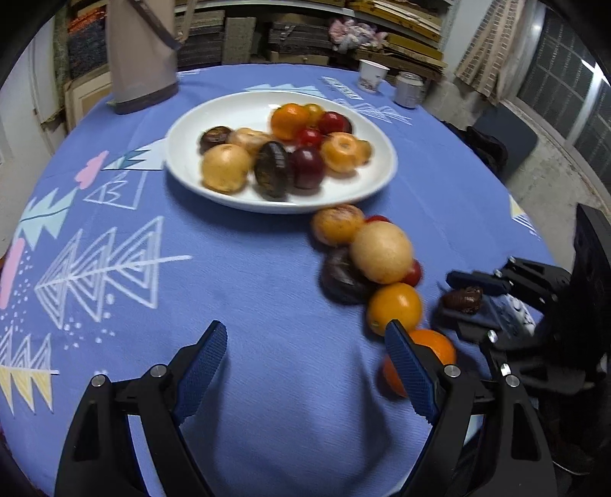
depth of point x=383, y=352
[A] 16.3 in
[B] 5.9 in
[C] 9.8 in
B
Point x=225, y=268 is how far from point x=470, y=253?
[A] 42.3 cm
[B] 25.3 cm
B
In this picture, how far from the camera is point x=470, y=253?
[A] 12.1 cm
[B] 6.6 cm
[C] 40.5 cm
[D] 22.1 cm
D
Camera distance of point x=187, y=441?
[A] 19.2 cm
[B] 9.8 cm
B
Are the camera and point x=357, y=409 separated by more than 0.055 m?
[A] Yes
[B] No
A
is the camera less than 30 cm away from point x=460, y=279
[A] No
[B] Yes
B
